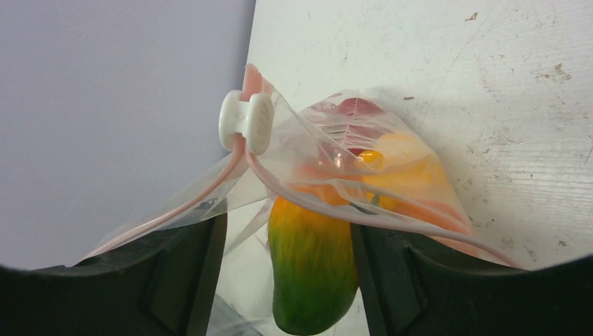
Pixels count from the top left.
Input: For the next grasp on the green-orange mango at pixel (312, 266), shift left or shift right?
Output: Right
